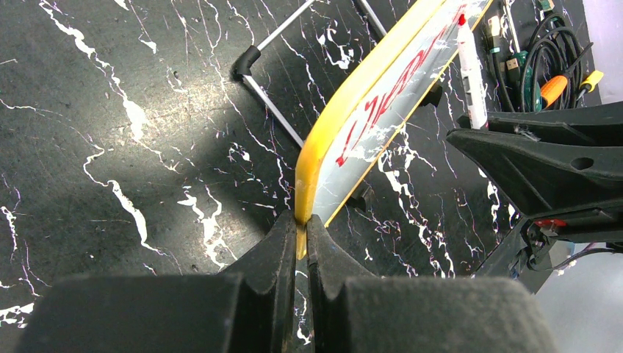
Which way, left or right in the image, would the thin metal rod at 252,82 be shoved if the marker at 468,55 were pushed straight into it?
left
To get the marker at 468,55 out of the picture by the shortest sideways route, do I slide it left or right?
right
